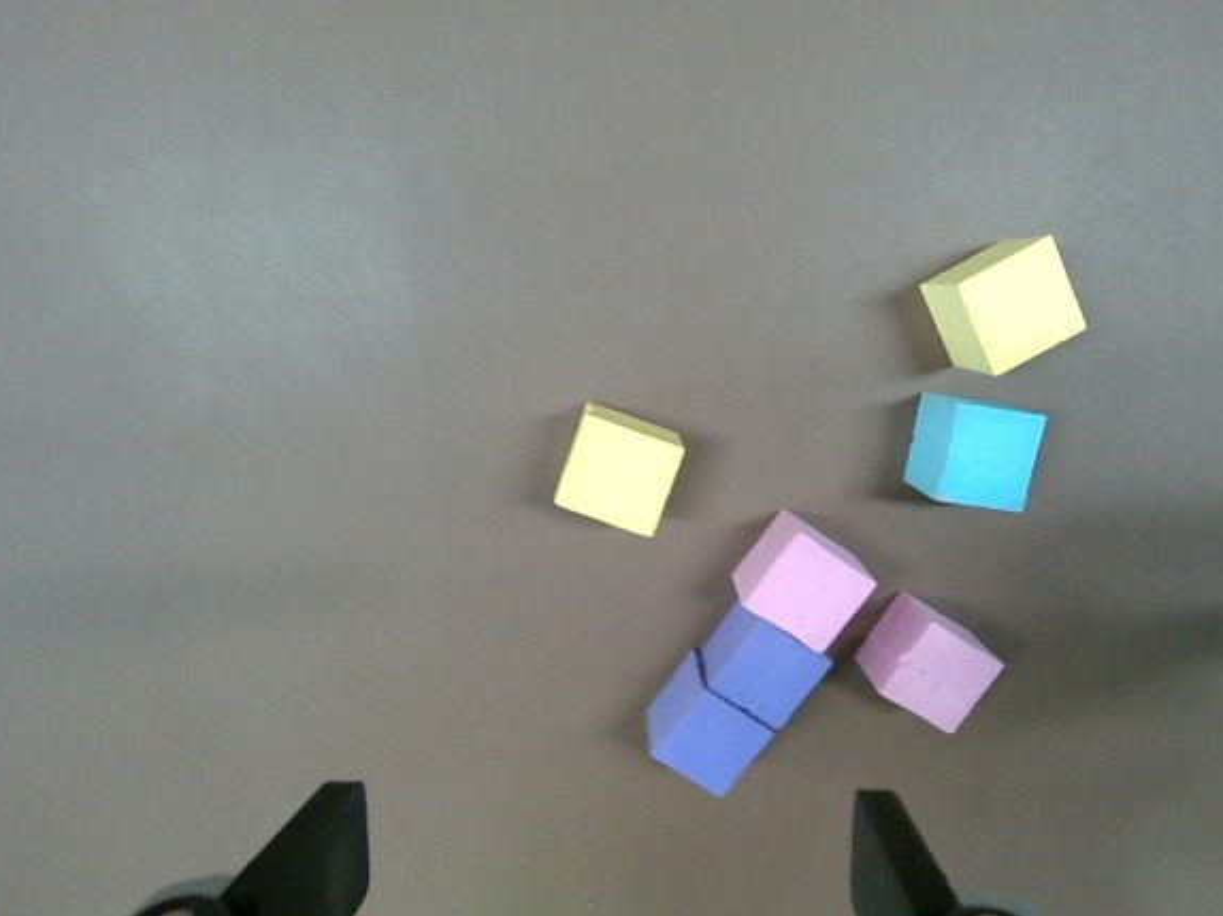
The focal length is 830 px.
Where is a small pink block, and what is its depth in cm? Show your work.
Pixel: (923, 661)
Edges: (875, 630), (979, 699)
Size in the image = √((979 - 875)² + (699 - 630)²) = 125 px
Actual size ≈ 8.2 cm
Depth = focal length · actual size / size in the image = 830 · 8.2 / 125 = 54.4 cm
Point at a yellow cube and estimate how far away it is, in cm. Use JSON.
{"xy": [1004, 307], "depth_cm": 47.9}
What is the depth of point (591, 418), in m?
0.489
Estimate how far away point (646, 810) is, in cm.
62.9
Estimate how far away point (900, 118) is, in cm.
50.8
